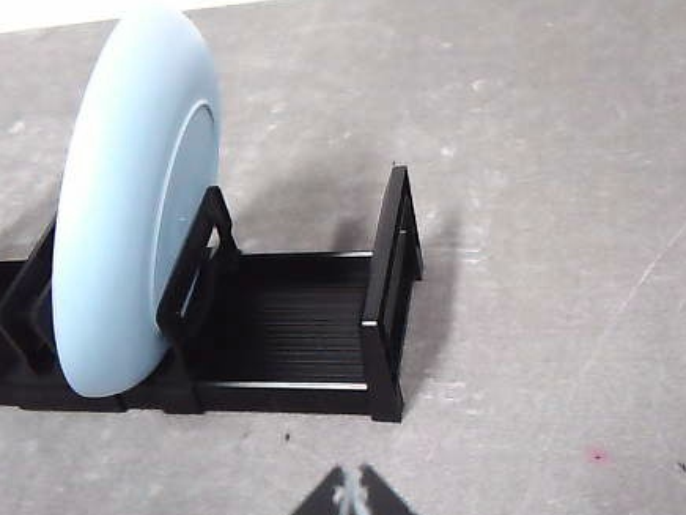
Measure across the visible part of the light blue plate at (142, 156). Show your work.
Actual size ≈ 18.2 cm
Edge pixels: (93, 396), (174, 12)
Size in the image = sqrt((174 - 93)^2 + (396 - 12)^2) = 392 px
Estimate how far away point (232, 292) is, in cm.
45.3
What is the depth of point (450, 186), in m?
0.493
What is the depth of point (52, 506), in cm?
38.4
